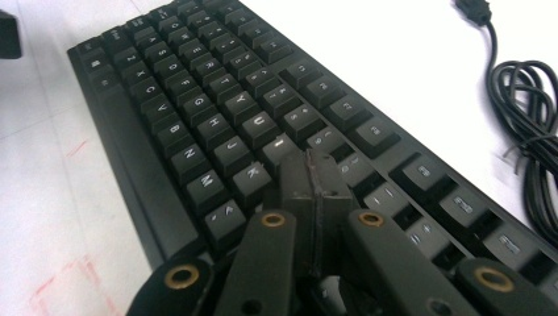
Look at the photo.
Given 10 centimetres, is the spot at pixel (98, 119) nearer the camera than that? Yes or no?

No

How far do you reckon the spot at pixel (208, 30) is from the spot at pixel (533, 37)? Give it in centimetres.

22.1 centimetres

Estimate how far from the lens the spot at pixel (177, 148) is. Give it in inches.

5.6 inches

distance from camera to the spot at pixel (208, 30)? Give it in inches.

7.5 inches

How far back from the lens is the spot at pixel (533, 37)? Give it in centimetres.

19.4 centimetres

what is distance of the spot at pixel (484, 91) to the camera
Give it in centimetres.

17.1 centimetres

